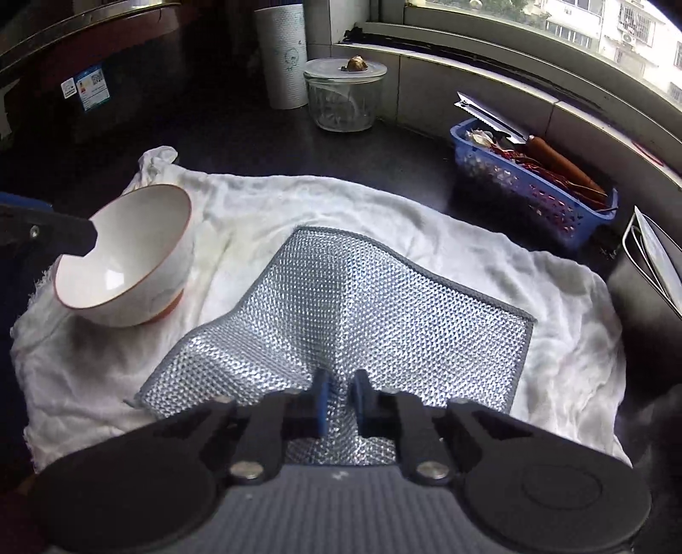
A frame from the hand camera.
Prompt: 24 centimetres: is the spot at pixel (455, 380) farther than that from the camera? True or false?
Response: False

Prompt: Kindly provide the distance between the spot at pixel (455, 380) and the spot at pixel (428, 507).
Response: Around 13.0 centimetres

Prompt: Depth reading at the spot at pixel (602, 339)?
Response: Around 16.7 centimetres

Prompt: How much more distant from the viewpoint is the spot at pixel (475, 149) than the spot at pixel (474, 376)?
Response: Around 6.3 centimetres

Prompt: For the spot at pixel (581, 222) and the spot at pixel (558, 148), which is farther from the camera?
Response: The spot at pixel (558, 148)

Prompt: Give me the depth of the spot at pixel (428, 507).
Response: Around 4.4 centimetres

